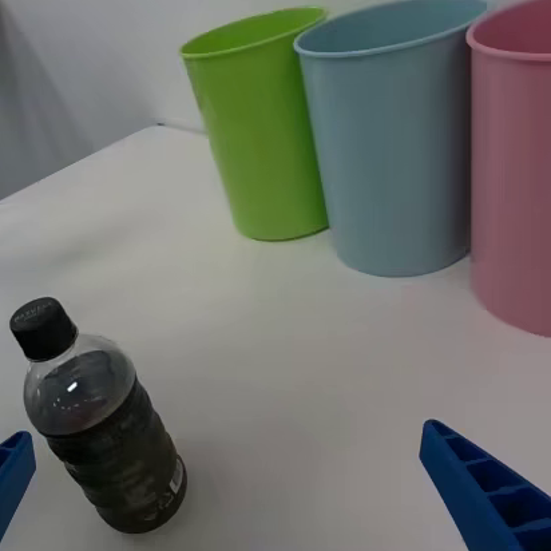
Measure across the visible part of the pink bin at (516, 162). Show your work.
True span: about 24.8 cm
Edges: (508, 7), (508, 324)
Span in the image = 324 - 7 = 317 px
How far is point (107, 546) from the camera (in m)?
0.36
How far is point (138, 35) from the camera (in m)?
0.98
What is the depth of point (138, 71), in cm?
104.1
